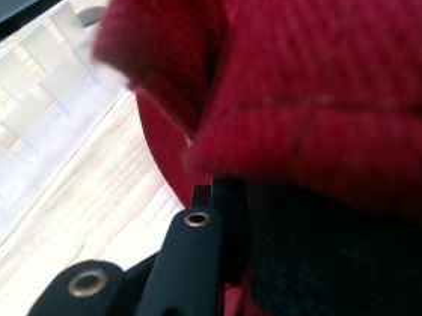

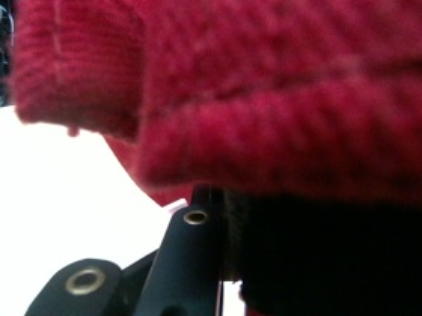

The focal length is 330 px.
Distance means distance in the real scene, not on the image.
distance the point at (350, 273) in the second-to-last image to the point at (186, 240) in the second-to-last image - 3.4cm
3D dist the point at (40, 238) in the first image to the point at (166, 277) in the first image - 21.9cm
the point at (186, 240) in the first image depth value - 7.3cm
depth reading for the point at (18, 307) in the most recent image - 22.5cm
